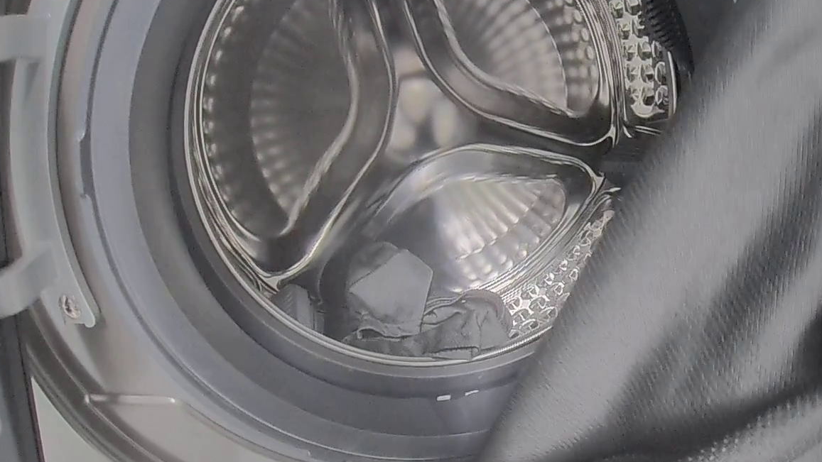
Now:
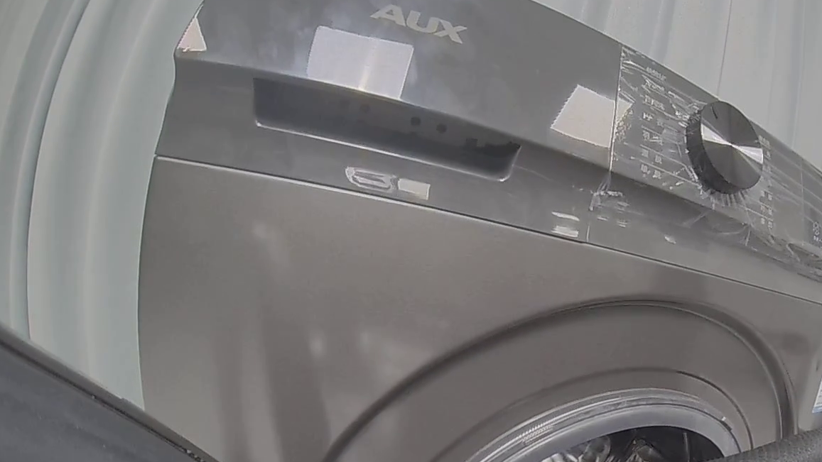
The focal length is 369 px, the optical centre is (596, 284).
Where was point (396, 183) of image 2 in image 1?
out of view
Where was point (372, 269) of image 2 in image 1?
out of view
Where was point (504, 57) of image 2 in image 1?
out of view
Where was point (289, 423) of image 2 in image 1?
out of view
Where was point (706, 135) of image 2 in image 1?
out of view
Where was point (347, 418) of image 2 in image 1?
out of view
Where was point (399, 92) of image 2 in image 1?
out of view
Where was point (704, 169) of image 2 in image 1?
out of view
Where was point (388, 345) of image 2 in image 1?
out of view
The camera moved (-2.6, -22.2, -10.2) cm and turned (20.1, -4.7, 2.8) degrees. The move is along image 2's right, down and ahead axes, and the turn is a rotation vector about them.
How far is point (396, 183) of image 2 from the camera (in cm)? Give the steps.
Match in image 1: out of view, so can't triangulate
Estimated depth ≈ 14.2 cm
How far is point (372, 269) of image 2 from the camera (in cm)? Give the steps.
Match in image 1: out of view, so can't triangulate
Estimated depth ≈ 14.3 cm
